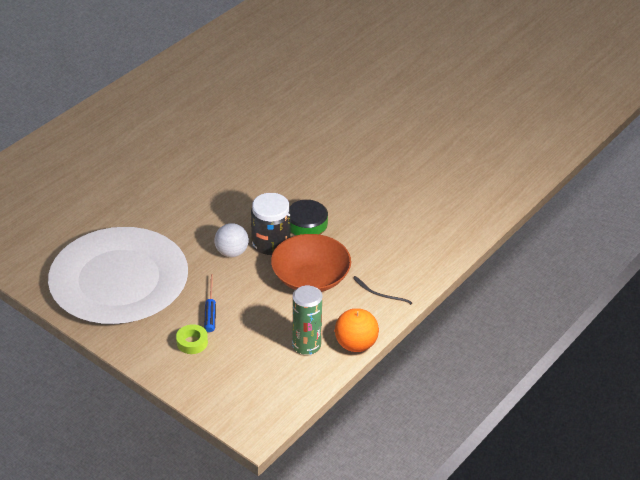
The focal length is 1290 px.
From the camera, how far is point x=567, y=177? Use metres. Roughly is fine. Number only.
2.8
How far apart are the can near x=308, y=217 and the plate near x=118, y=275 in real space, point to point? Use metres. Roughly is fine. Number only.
0.4
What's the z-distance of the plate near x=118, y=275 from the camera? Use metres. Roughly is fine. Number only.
2.5
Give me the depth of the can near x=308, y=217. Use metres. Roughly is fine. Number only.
2.6
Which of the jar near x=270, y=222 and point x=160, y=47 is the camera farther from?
point x=160, y=47
